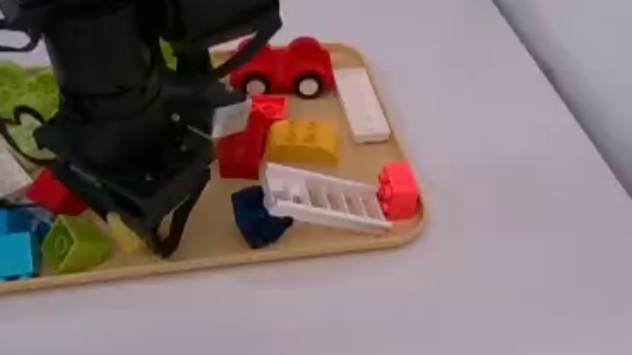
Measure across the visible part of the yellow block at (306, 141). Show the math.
True size ~ 5.8 cm
Endpoints: (269, 138), (339, 144)
Size in the image = sqrt((339 - 269)**2 + (144 - 138)**2) = 70 px
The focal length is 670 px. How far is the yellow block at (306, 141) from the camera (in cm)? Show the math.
Distance = focal length * true size / size in the image = 670 * 5.8 / 70 = 55.5 cm
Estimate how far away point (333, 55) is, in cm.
67.2
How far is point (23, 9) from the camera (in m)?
0.329
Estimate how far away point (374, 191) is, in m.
0.527
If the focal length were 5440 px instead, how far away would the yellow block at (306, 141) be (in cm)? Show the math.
Distance = focal length * true size / size in the image = 5440 * 5.8 / 70 = 450.7 cm
